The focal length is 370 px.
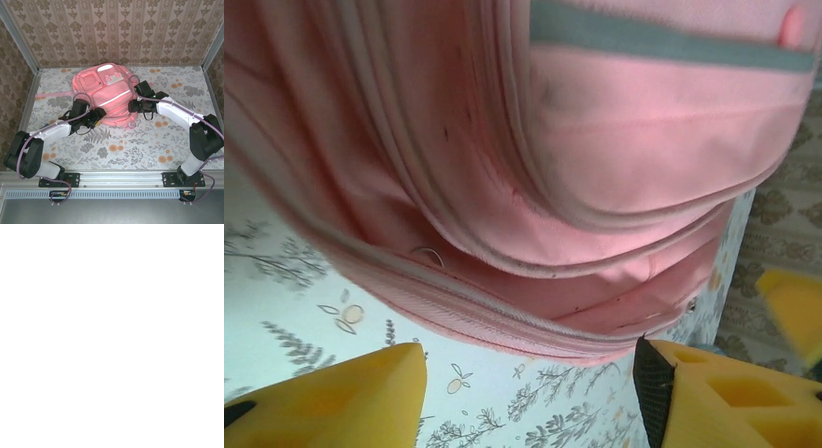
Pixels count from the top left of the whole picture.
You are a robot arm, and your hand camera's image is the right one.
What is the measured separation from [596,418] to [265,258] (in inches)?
11.93

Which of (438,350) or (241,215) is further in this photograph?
(438,350)

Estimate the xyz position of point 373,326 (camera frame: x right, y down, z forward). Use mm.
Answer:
(-61, 40, 143)

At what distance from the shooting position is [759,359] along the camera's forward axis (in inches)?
24.70

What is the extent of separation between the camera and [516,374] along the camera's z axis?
0.724 ft

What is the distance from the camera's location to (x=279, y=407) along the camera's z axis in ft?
0.205

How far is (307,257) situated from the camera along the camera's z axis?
0.394ft

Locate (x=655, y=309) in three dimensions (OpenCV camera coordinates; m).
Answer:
(0.061, 0.040, 0.171)

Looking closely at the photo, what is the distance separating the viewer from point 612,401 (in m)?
0.345

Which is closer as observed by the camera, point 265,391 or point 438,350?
point 265,391

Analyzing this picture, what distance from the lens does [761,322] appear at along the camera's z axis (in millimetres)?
638

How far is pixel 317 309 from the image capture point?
12.6cm

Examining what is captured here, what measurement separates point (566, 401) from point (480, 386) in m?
0.106

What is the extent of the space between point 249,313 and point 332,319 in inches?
1.00

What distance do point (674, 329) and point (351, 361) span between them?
1.445ft

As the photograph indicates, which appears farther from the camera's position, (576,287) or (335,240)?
(576,287)

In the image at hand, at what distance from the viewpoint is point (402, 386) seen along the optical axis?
0.255ft

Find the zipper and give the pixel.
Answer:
[459, 313]
